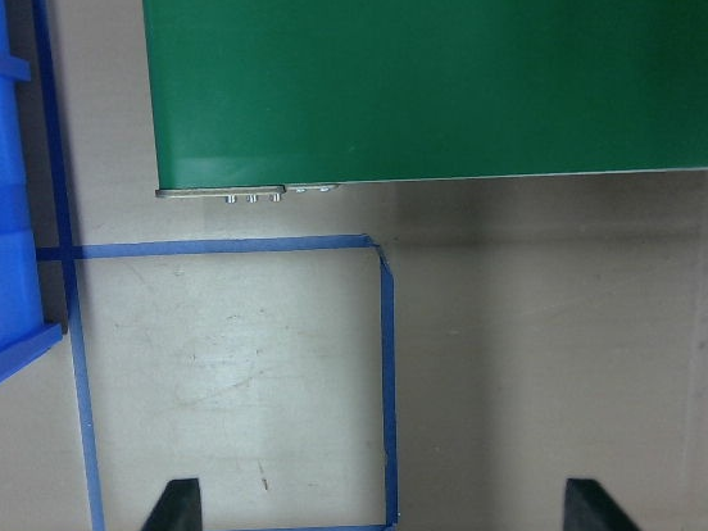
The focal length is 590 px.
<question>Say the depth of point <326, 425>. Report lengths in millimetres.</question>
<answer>About 469 mm.</answer>
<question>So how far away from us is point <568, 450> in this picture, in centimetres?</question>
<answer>The depth is 47.8 cm.</answer>
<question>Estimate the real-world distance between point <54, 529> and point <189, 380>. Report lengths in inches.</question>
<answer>That's roughly 6.8 in.</answer>
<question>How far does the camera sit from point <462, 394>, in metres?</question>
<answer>The depth is 0.469 m.</answer>
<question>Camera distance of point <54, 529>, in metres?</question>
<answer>Somewhere near 0.476 m.</answer>
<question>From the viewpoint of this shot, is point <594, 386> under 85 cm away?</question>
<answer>Yep</answer>
